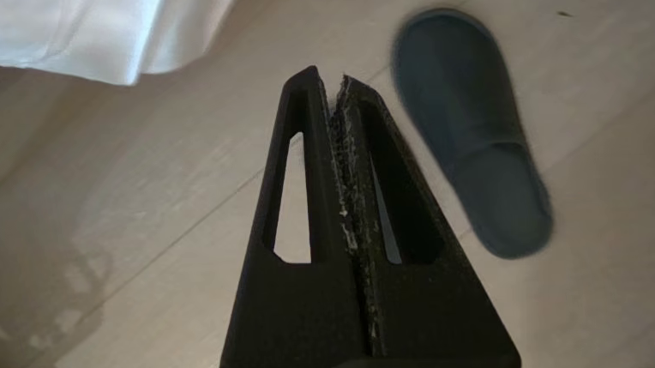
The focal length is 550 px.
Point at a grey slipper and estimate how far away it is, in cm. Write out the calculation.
Pixel: (471, 129)
Opposite edges: (419, 13), (538, 251)
Apparent span = sqrt((538 - 419)^2 + (251 - 13)^2) = 266 px
Real span ≈ 29.2 cm
Distance = focal length * real span / apparent span = 550 * 29.2 / 266 = 60.4 cm
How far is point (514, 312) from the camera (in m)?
0.627
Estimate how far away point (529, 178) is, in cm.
58.5
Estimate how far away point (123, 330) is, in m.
0.701
